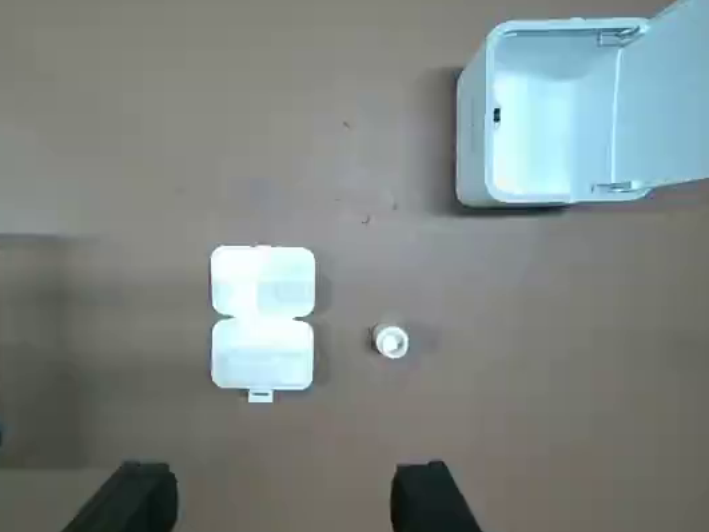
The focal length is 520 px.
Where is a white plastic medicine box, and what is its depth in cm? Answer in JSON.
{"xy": [578, 108], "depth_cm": 53.4}
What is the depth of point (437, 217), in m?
0.560
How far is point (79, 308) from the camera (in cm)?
57.1
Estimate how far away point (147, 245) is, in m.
0.562
